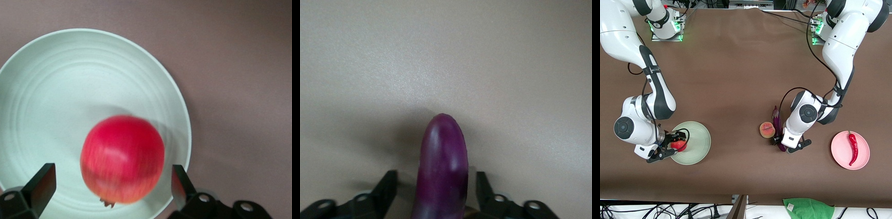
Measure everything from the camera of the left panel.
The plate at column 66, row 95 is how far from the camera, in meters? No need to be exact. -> 0.23
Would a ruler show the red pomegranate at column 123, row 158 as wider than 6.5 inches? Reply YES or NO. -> NO
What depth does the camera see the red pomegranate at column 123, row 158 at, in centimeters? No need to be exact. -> 16
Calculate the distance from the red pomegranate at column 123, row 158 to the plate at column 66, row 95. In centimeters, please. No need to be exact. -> 11
